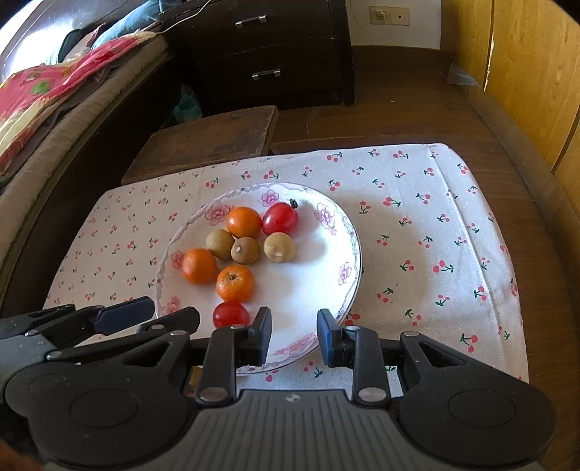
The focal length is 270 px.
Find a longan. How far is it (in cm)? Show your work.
Location: (278, 246)
Endpoints: (263, 247), (295, 247)
Size in the image = 295 - 263 = 32 px
Actual size ≈ 2.8 cm
Depth = focal length × actual size / size in the image = 270 × 2.8 / 32 = 23.6 cm
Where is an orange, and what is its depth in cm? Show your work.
Location: (199, 265)
Endpoints: (198, 248), (201, 285)
Size in the image = √((201 - 198)² + (285 - 248)²) = 37 px
Actual size ≈ 3.4 cm
Depth = focal length × actual size / size in the image = 270 × 3.4 / 37 = 24.8 cm
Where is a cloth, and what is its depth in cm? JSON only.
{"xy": [435, 235], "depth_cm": 23.1}
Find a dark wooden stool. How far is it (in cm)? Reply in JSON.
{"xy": [213, 141], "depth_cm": 40.1}
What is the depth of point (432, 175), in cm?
27.1
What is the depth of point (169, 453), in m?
0.036
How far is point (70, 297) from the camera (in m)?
0.280
